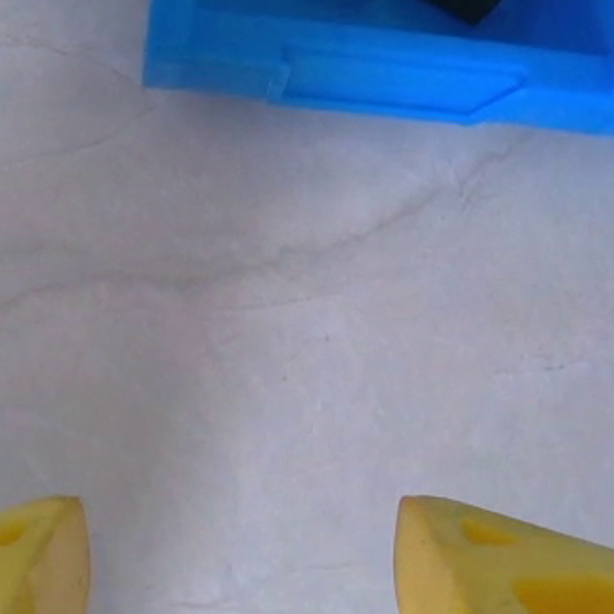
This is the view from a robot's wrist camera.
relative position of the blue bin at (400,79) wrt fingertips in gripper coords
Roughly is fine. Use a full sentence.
The move that takes the tool tip to the blue bin, in its own frame, is 0.05 metres to the right, 0.02 metres up and 0.16 metres forward.
